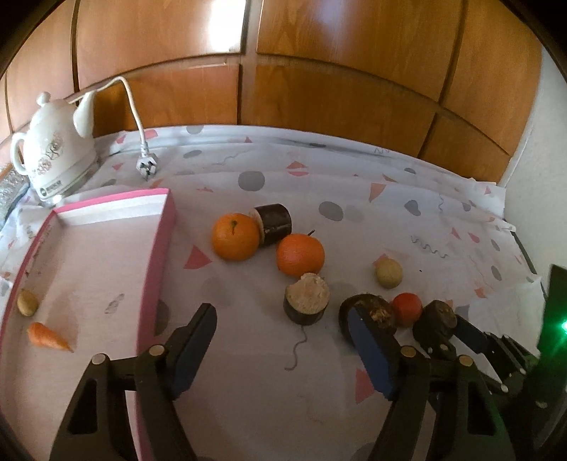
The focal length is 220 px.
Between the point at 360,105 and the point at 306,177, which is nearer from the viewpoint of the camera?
the point at 306,177

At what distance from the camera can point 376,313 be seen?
5.50 inches

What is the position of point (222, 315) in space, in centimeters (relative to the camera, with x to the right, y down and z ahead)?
(-4.3, 5.0, 14.9)

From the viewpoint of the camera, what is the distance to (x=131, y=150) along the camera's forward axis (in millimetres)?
303

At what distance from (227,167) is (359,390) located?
29.1 cm

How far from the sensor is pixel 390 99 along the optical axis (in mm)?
300

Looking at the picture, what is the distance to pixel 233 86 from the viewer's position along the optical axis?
288 mm

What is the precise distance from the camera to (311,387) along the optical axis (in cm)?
12.3

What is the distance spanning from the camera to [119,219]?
190 mm

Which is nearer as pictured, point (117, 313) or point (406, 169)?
point (117, 313)

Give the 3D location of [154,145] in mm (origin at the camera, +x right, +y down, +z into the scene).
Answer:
(-223, -178, 306)

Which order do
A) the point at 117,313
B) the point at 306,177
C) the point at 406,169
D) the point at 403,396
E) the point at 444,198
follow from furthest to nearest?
the point at 406,169 > the point at 444,198 > the point at 306,177 > the point at 117,313 > the point at 403,396

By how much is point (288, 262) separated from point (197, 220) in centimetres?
10.6

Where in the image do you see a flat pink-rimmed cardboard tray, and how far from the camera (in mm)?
[156, 266], 146 mm

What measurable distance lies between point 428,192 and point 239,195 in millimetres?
280

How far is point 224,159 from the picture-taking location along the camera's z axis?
29.2 centimetres

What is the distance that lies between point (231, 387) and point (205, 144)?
347 millimetres

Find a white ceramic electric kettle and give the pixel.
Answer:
(53, 156)

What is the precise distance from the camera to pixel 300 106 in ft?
1.06
